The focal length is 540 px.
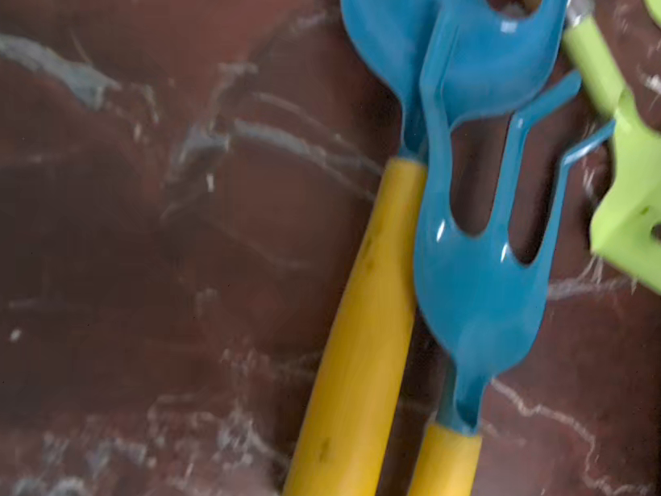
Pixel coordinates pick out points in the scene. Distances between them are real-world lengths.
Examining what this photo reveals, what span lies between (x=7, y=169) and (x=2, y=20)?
36 mm

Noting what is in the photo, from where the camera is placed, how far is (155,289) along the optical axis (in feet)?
0.545

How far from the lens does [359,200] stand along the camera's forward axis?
179 millimetres

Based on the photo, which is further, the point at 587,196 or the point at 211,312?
the point at 587,196

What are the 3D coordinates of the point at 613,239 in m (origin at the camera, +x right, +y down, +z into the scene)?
(0.109, -0.003, 0.190)

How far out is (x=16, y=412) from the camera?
0.159 m

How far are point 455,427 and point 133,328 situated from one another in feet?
0.309

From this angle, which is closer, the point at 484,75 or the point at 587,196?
the point at 484,75

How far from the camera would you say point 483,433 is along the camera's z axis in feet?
0.599

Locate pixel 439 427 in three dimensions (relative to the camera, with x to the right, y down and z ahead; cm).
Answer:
(3.4, 5.1, 15.9)

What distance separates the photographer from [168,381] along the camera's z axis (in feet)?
0.543

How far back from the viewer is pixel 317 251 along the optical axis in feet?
0.577

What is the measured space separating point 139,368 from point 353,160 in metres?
0.084

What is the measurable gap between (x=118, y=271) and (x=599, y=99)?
0.169m

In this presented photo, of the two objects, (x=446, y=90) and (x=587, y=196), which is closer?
(x=446, y=90)

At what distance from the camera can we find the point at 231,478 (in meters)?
0.168

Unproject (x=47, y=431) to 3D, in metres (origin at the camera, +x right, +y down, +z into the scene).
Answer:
(-0.070, 0.044, 0.160)

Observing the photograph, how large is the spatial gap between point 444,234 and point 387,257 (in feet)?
0.059

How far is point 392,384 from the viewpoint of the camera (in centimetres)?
15.4

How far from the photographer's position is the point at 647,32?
0.208m
